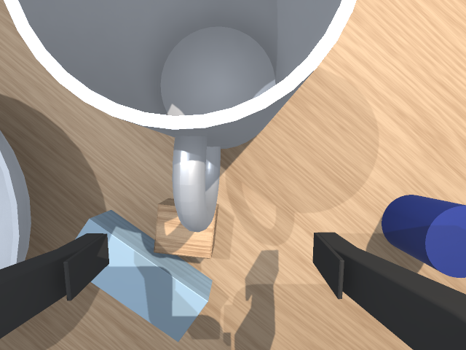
The forward offset of the cylinder from the gripper's fingertips along the gripper's pointing direction is 0.01 meters.
My fingers reach the block at (148, 276) once I move 0.04 meters to the left, 0.03 meters down and 0.03 meters forward.
The move that takes the tool tip to the mug, in its own frame, is 0.02 meters to the left, 0.10 meters up and 0.06 meters forward.
The off-center distance of pixel (156, 338) from the gripper centerline is 0.04 meters to the left.
Measured sideways from the fingers, the position of the cylinder is 0.11 meters to the right.
Straight-line range from the fingertips to pixel (127, 270): 0.06 meters.
